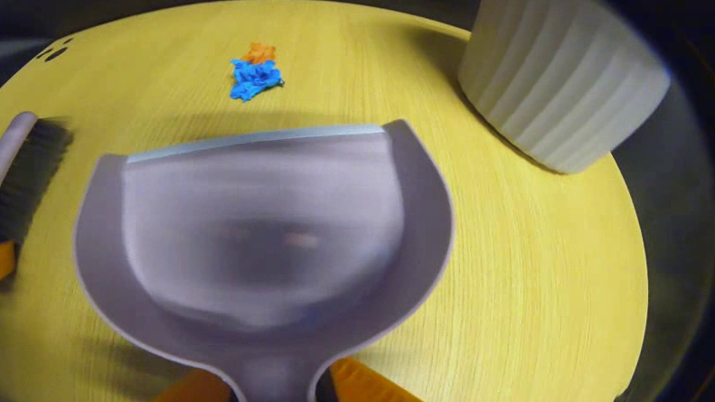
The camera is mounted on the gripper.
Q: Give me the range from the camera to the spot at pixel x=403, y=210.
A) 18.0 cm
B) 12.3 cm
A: A)
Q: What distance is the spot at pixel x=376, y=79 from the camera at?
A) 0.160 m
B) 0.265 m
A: B)
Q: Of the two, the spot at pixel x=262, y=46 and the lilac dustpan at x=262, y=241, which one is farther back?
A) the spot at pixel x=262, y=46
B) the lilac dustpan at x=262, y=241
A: A)
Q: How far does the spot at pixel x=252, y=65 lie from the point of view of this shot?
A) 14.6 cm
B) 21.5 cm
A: B)
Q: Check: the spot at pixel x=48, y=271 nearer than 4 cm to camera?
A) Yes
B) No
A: B)
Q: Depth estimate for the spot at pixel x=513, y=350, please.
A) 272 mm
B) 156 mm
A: B)
